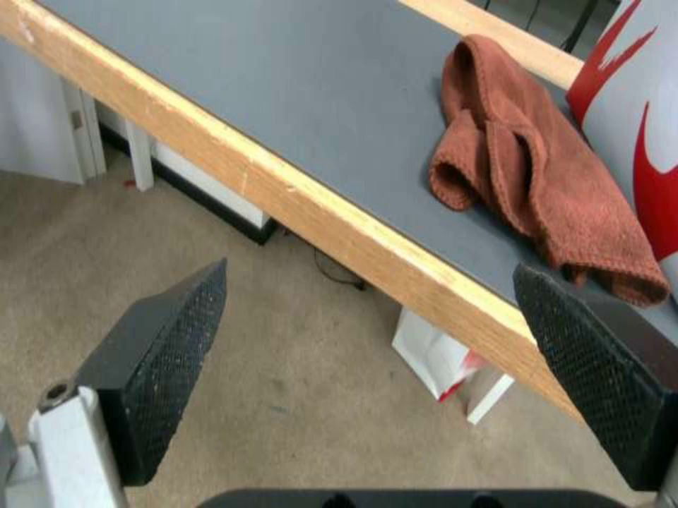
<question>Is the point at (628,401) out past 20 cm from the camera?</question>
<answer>No.</answer>
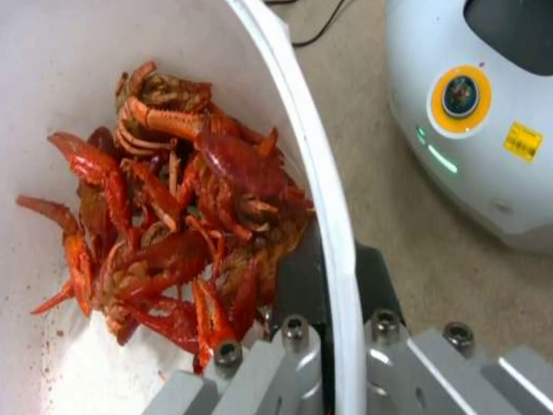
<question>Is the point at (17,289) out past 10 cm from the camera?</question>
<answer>Yes.</answer>
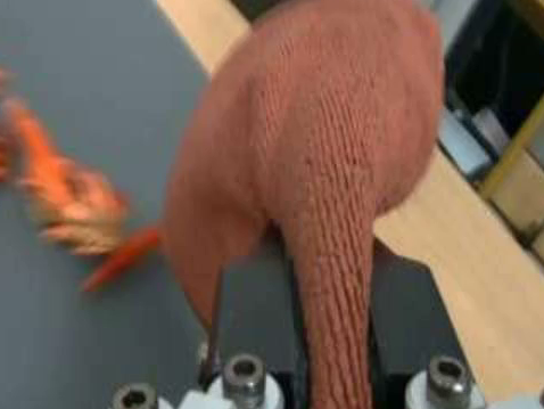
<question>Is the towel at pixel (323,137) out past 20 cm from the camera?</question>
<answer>No.</answer>
